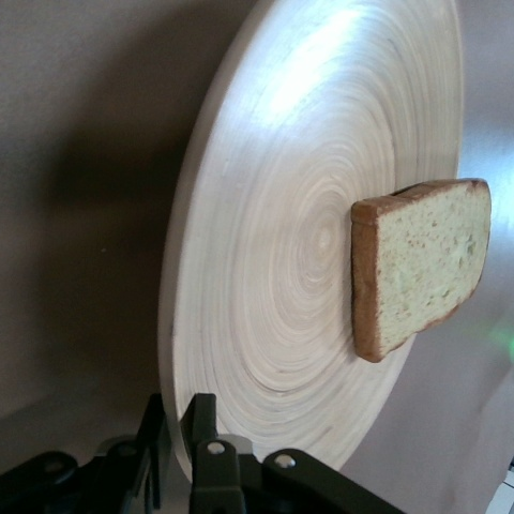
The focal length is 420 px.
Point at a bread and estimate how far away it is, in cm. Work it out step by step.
Location: (421, 236)
Edges: (420, 184), (420, 330)
Span in pixels = 330 - 184 = 146 px
True span ≈ 10.0 cm
Depth = focal length * true span / span in pixels = 420 * 10.0 / 146 = 28.8 cm
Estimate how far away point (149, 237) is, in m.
0.190
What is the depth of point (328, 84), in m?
0.211
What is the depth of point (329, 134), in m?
0.223
